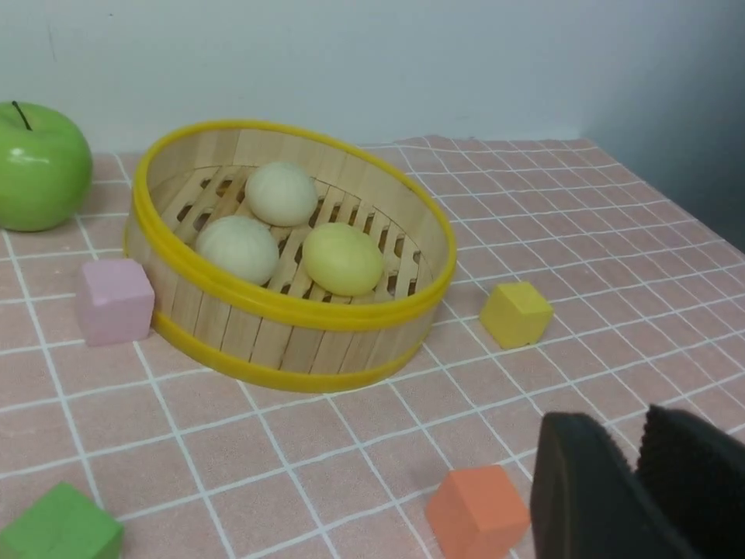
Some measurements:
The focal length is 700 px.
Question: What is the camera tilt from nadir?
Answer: 56 degrees

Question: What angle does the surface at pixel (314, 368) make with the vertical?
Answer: 2 degrees

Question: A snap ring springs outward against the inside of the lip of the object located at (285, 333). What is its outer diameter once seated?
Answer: 21 centimetres

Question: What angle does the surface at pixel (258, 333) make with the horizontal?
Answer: 88 degrees

